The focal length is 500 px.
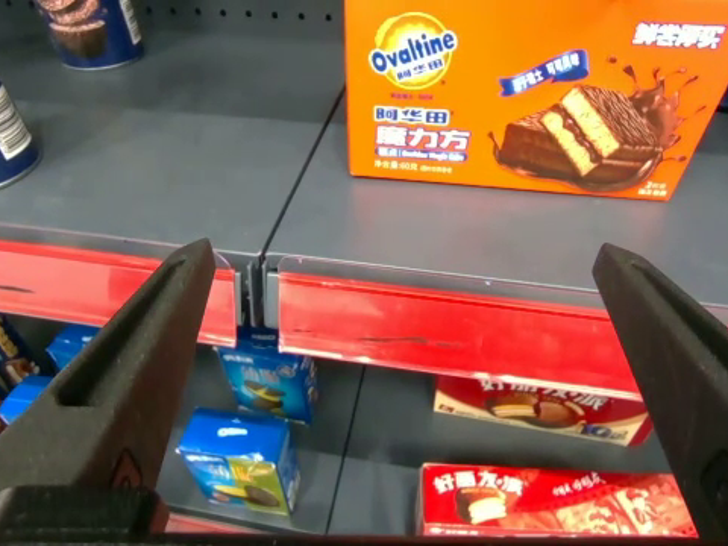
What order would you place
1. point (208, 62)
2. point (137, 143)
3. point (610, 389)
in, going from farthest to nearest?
point (208, 62) → point (137, 143) → point (610, 389)

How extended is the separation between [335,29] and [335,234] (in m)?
0.279

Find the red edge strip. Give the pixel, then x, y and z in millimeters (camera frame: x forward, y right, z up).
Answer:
[496, 328], at (234, 63, -26)

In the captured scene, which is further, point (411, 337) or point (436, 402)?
point (436, 402)

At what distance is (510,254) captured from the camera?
0.246m

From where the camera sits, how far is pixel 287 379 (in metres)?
0.586

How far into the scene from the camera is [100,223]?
265 mm

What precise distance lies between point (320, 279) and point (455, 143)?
107mm

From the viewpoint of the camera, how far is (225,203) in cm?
27.6

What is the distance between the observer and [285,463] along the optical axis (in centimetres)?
51.7

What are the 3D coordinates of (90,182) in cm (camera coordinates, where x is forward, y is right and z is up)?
(29.2, -16.1, 5.3)

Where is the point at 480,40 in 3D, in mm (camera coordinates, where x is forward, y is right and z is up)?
(231, 55, 110)

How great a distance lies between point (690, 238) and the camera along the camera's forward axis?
0.254 metres

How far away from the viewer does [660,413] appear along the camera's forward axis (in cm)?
9.5

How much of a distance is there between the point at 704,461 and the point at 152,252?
0.797ft

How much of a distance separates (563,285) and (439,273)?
58 millimetres

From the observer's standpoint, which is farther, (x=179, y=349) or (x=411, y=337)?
(x=411, y=337)

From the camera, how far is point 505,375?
0.245 metres
